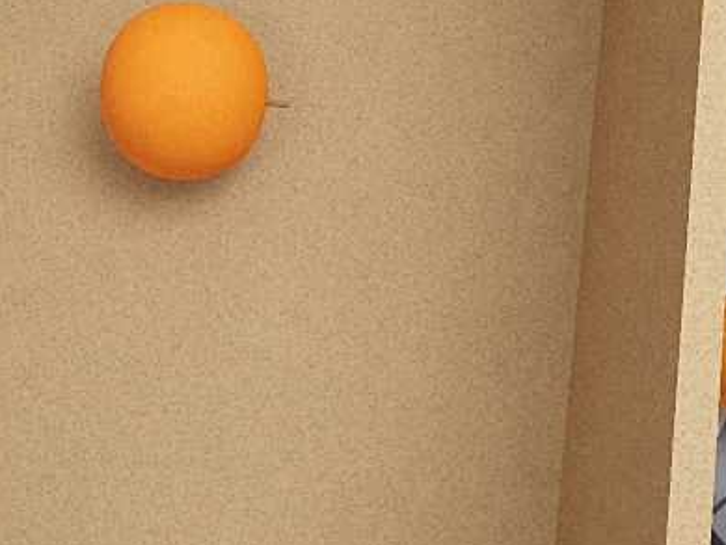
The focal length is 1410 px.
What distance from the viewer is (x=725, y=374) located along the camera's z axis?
58.9 centimetres

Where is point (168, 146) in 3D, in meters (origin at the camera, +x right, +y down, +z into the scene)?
(-0.081, -0.053, 0.593)

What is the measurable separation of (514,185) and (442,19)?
90 mm

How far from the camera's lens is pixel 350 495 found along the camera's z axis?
612mm

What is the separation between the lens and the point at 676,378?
0.408 m

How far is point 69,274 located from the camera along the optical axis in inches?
25.05

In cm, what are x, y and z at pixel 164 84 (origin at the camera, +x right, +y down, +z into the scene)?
(-8.1, -7.7, 58.2)

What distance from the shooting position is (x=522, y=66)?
0.670 meters

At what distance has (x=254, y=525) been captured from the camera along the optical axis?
1.992ft

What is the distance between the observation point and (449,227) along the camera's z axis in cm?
64.6

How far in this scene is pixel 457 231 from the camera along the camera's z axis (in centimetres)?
64.6

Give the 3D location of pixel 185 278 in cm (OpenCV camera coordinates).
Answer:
(-8.0, 0.3, 63.7)

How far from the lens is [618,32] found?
0.616 metres
